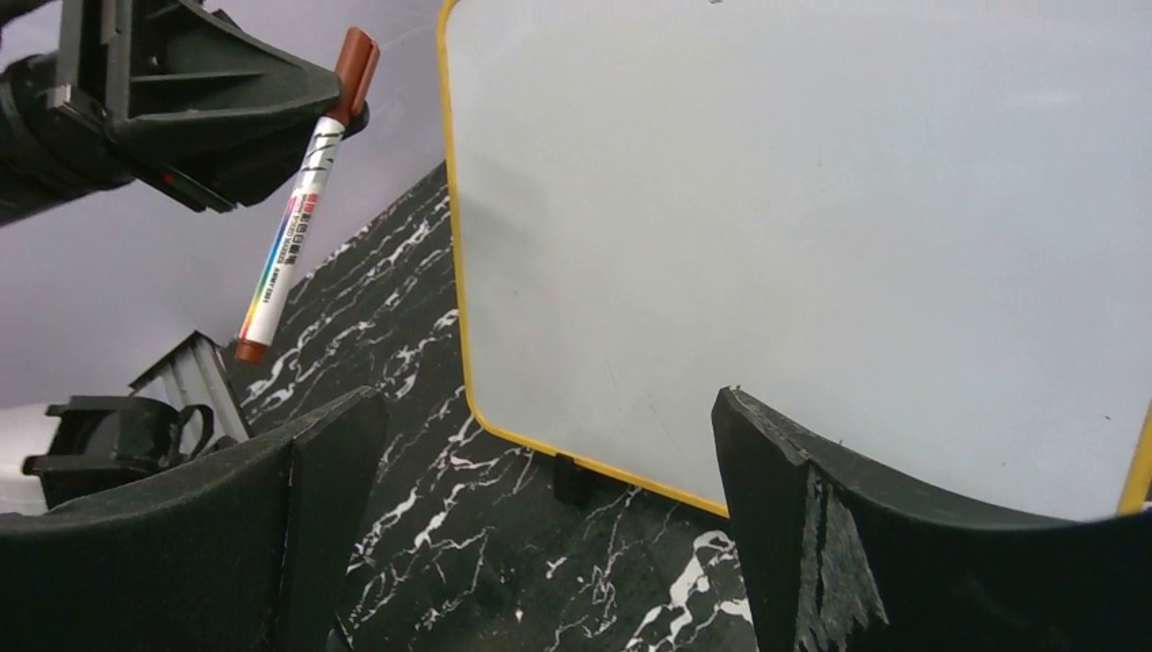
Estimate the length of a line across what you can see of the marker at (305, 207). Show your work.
Actual size ≈ 13.8 cm
Opposite edges: (250, 363), (367, 35)
Size in pixels = √((367 − 250)² + (363 − 35)²) = 348 px
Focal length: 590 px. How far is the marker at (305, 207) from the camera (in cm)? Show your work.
Distance from the camera = focal length × actual size / size in pixels = 590 × 13.8 / 348 = 23.4 cm
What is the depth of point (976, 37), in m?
0.203
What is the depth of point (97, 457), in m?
0.379
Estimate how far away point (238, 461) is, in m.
0.094
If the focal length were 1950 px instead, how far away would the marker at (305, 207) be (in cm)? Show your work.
Distance from the camera = focal length × actual size / size in pixels = 1950 × 13.8 / 348 = 77.3 cm
